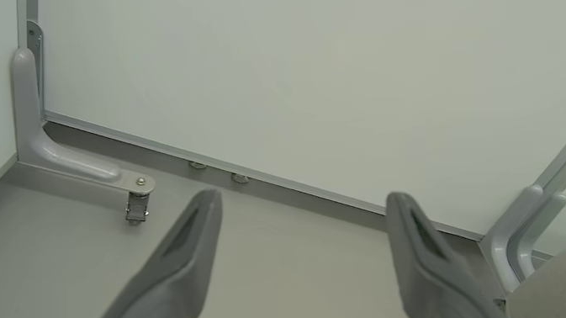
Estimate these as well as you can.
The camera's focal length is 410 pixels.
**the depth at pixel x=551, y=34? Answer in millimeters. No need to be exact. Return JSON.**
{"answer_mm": 650}

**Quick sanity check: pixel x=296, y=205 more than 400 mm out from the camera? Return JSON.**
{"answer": true}

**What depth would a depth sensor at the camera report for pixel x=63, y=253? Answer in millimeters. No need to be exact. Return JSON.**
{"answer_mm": 616}

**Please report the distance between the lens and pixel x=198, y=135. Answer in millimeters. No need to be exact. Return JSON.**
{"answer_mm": 762}

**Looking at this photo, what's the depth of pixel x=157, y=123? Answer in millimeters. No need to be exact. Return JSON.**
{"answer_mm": 749}

